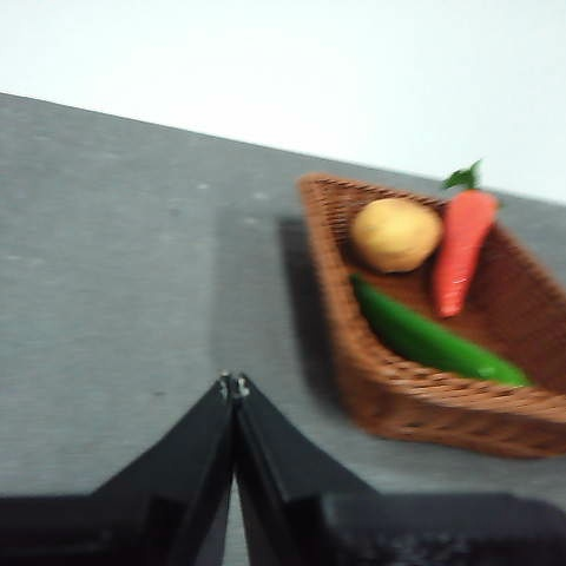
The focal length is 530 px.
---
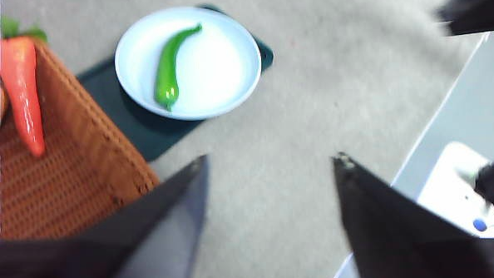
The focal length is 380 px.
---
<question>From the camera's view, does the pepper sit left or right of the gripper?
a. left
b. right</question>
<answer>a</answer>
